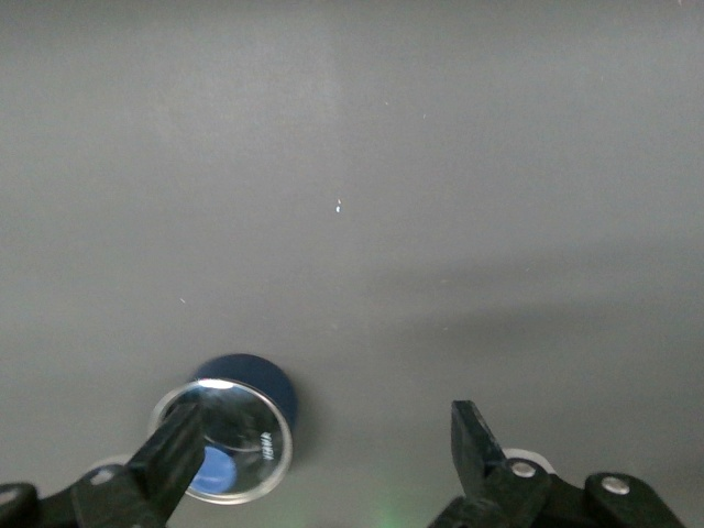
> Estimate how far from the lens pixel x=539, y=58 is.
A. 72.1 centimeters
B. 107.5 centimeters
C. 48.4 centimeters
C
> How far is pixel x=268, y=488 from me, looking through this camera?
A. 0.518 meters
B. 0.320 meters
A
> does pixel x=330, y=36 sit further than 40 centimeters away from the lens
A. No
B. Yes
B
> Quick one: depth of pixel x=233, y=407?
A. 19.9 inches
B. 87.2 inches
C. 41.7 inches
A
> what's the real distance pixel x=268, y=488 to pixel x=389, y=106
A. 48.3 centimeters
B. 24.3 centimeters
A
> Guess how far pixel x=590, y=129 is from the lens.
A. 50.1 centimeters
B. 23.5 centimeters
A
